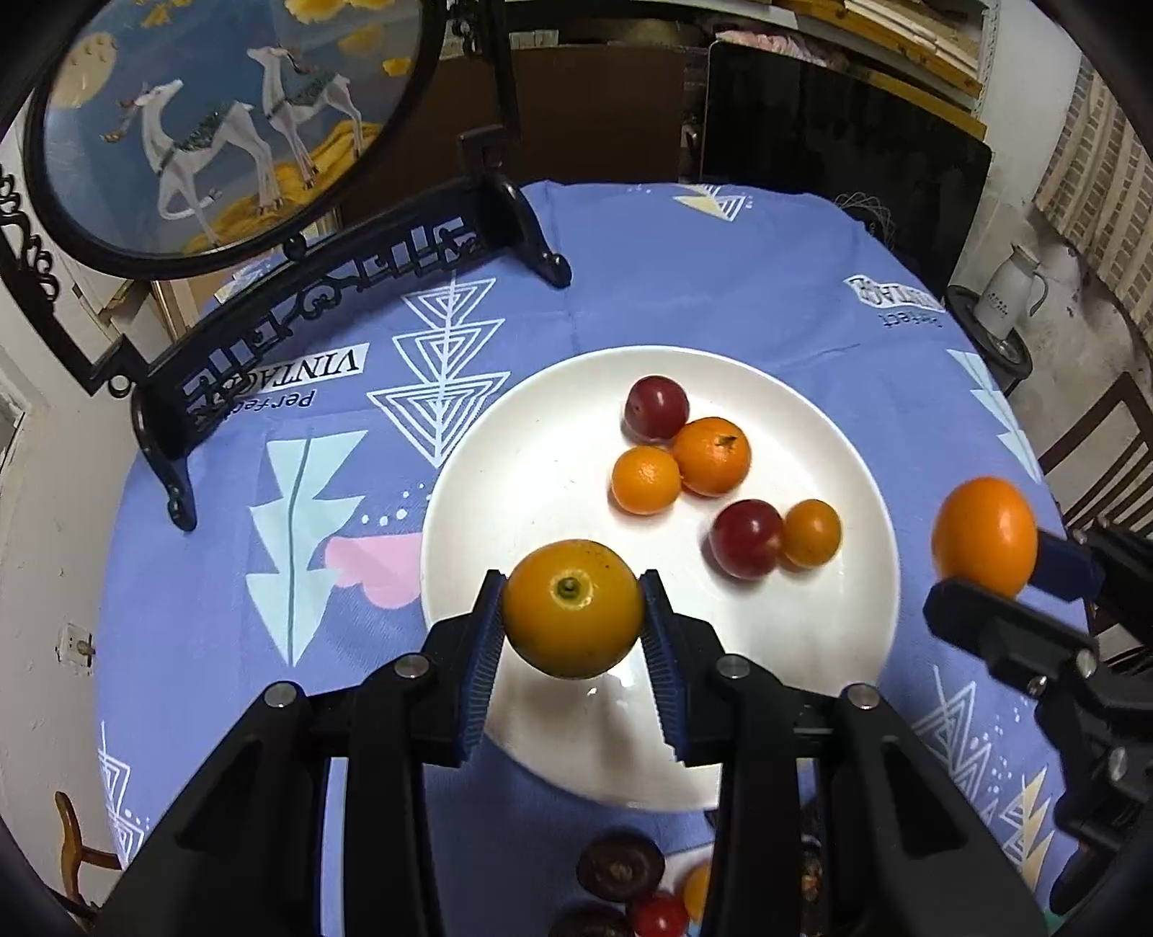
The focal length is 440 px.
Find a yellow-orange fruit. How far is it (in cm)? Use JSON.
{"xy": [573, 607], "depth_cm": 9.4}
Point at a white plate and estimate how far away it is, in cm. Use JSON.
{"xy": [548, 462], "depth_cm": 25.5}
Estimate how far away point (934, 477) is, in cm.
24.9
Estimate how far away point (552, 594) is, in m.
0.095
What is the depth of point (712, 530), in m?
0.214
